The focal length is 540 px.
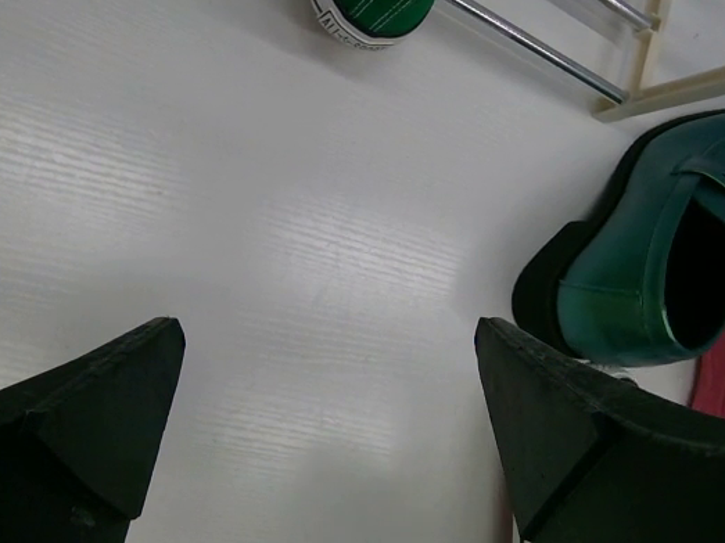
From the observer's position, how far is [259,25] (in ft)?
0.985

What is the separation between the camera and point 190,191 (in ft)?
0.954

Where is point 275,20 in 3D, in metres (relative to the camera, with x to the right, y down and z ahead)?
(-0.049, -0.142, 0.303)

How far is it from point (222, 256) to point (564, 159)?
0.835 feet

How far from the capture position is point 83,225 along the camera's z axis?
10.65 inches

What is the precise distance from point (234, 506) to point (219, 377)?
7.7 centimetres

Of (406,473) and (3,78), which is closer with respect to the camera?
(3,78)

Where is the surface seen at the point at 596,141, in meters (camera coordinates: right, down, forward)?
(0.175, -0.097, 0.406)

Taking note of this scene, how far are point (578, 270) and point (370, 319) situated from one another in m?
0.137

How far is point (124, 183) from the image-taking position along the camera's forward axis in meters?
0.277

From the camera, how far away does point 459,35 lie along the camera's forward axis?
1.156 feet

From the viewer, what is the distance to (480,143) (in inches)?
14.34

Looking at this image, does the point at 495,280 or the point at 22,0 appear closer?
the point at 22,0

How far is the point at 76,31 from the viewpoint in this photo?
0.264m

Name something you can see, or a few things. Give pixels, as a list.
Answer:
- loafer (678, 254)

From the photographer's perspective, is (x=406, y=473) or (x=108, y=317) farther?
(x=406, y=473)

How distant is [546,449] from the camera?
0.325ft

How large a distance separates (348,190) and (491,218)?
4.19 inches
